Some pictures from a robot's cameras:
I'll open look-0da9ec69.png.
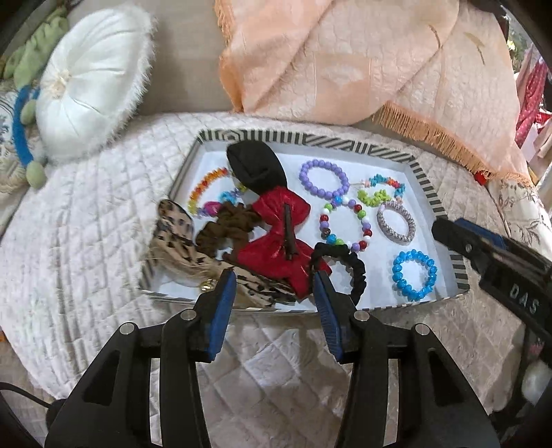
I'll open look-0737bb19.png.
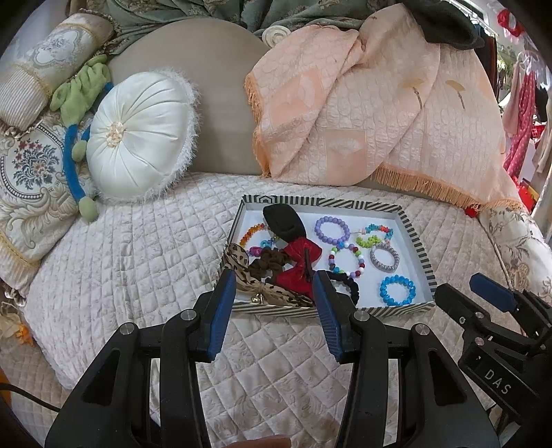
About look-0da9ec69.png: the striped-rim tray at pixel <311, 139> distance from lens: 277 mm
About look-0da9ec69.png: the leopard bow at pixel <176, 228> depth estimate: 161 mm
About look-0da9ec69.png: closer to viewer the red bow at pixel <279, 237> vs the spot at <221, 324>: the spot at <221, 324>
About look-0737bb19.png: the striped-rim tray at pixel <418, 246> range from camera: 316 mm
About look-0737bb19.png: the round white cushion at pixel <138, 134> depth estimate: 400 mm
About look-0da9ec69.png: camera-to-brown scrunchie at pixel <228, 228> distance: 192 mm
